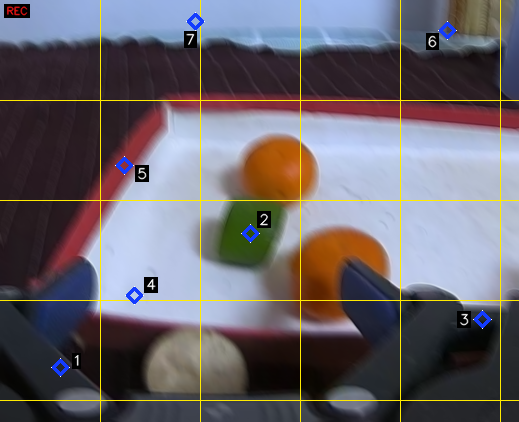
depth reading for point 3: 0.09 m
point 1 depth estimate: 0.07 m
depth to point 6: 0.70 m
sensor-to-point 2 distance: 0.22 m
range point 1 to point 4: 0.14 m
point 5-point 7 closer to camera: point 5
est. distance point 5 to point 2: 0.09 m
